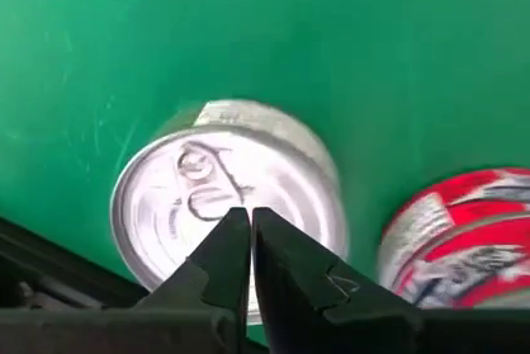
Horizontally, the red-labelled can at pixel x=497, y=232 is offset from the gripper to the right.
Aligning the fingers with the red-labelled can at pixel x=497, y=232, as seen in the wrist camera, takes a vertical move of 0.8 cm down.
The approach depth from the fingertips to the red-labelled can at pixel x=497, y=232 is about 0.8 cm.
